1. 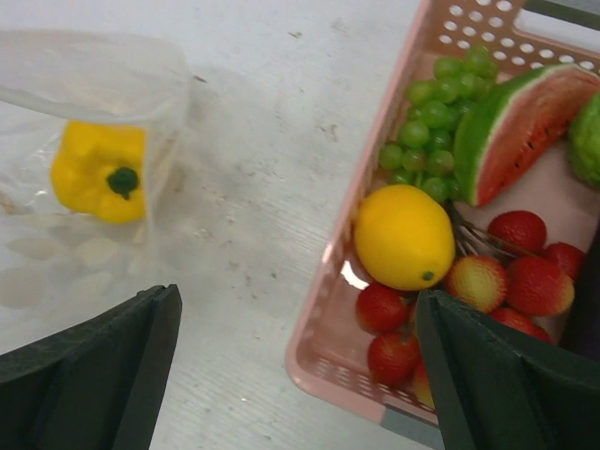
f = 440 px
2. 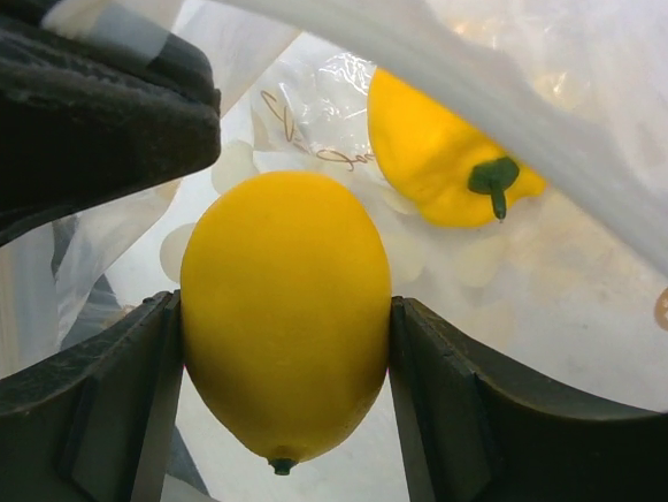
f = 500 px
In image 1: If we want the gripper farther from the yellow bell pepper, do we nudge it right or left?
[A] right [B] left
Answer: [A]
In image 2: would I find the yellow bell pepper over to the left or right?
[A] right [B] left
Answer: [A]
